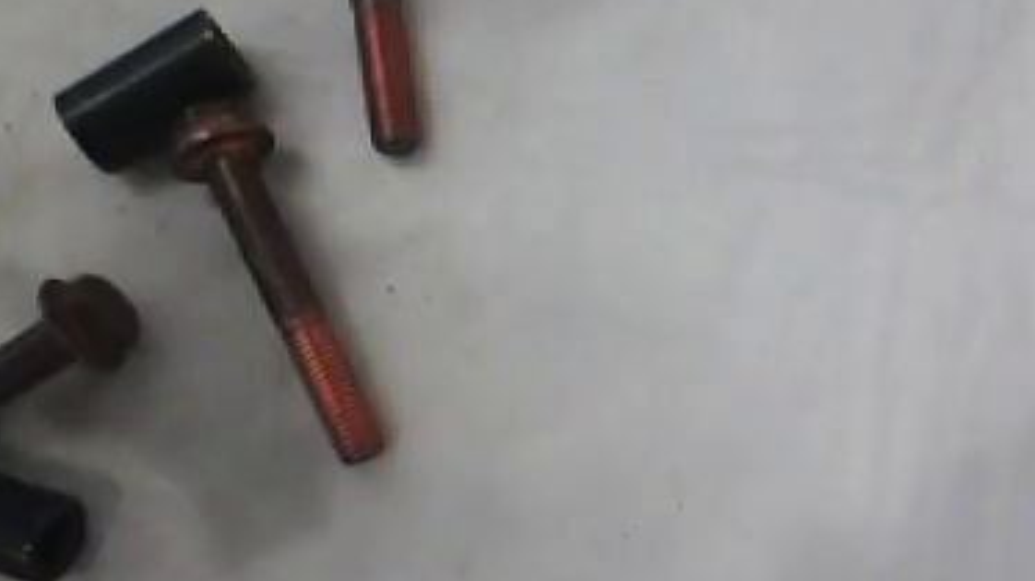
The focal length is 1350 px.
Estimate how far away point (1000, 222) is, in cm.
24.8
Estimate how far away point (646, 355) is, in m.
0.254
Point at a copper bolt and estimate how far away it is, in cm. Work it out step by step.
Location: (220, 142)
Endpoints: (198, 110), (381, 429)
Apparent size = sqrt((381 - 198)**2 + (429 - 110)**2) = 368 px
Actual size ~ 6.8 cm
Distance = focal length * actual size / apparent size = 1350 * 6.8 / 368 = 24.9 cm
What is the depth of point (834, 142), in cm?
25.4
